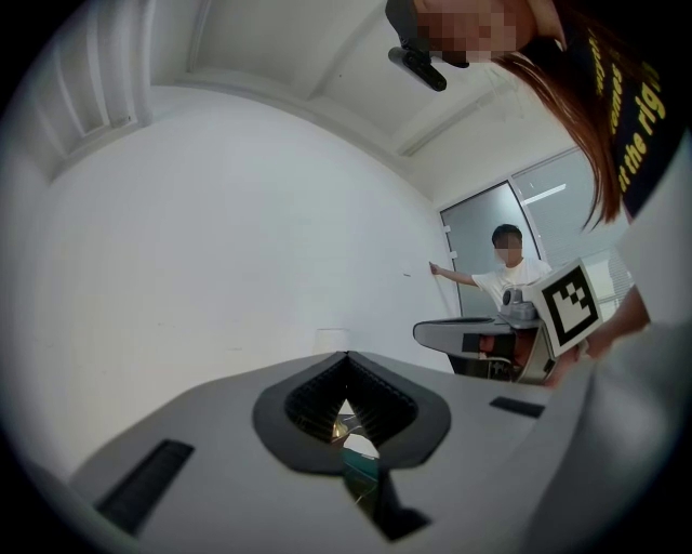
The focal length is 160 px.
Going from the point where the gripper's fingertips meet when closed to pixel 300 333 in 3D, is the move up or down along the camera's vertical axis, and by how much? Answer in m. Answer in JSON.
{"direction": "down", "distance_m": 0.191}

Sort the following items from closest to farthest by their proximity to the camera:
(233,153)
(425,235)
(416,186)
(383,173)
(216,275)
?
(216,275)
(233,153)
(383,173)
(425,235)
(416,186)

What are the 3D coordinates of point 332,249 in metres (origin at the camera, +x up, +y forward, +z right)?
(0.130, 0.818, -0.073)

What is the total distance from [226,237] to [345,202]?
66.9cm

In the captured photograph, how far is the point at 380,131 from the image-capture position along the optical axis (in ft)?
5.79

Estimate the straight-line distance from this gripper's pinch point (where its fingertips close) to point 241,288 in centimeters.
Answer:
59.8

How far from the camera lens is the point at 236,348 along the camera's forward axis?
1.626ft

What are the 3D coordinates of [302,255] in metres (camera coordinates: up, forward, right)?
(0.086, 0.719, -0.201)

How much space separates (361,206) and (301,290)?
0.68 m

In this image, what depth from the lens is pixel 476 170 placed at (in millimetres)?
1404

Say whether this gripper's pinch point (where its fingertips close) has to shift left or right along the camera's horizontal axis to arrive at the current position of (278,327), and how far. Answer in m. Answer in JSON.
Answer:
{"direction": "left", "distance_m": 0.278}

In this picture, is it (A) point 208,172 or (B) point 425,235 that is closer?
(A) point 208,172

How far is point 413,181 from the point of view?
6.865 ft

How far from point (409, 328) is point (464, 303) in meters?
0.98

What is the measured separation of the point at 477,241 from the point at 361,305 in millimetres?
1516

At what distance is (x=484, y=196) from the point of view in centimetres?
134.6

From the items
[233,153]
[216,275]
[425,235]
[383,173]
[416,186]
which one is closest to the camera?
[216,275]

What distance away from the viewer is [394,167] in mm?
1890

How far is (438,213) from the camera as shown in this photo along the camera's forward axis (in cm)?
177.0

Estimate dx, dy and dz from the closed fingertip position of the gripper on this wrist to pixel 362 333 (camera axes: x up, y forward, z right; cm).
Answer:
(-25.0, 70.1, 7.4)

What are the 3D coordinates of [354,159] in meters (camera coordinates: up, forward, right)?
(0.879, 1.089, 0.055)

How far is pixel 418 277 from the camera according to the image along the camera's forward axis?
48.05 inches

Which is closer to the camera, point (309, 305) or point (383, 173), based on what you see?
point (309, 305)

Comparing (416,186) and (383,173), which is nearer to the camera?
(383,173)

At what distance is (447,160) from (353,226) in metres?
1.94

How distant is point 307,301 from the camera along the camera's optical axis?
2.268 ft

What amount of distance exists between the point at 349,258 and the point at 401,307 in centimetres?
48.5
